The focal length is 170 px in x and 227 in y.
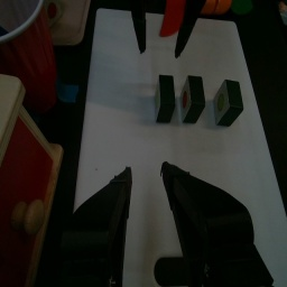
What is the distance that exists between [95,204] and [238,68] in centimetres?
31.4

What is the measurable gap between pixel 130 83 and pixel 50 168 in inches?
5.79

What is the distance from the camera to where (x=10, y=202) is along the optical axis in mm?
147

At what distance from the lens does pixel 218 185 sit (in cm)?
23.3

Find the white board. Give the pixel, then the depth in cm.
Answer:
(123, 123), 25.0 cm

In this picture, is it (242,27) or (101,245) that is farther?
(242,27)

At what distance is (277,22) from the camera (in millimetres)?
354

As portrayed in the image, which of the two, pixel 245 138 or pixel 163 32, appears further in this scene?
pixel 163 32

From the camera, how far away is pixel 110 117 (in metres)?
0.25

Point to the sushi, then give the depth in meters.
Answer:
[192,99], 0.228 meters

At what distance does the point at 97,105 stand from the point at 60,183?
3.78 inches

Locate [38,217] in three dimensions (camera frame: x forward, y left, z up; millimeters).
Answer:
(155, 95, -48)

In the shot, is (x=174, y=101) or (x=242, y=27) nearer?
(x=174, y=101)

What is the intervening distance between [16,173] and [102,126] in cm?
11.7

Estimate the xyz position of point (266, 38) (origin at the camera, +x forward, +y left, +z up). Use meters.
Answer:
(0.336, -0.241, 0.159)

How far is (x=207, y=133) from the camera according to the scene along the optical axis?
0.840ft

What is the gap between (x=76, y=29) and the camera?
0.30 m

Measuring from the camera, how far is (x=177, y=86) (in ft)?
0.91

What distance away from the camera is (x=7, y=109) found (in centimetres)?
13.1
